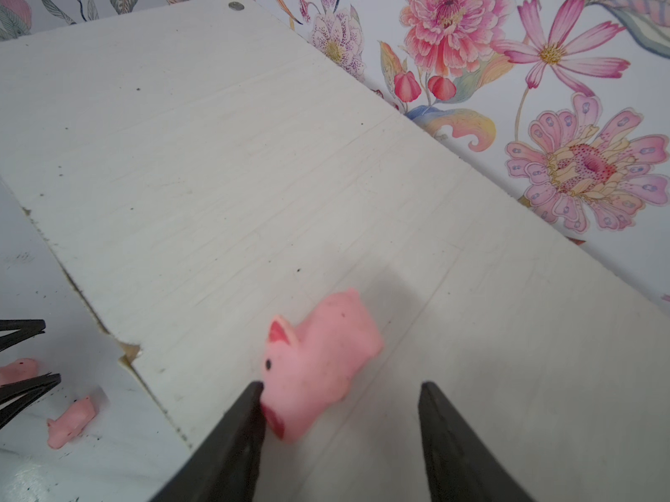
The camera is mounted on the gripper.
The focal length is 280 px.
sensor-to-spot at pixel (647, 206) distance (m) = 0.28
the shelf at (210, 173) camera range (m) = 0.14
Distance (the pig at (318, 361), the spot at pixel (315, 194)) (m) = 0.09
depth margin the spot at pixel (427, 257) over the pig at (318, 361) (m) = 0.06
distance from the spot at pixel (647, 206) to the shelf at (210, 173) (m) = 0.41
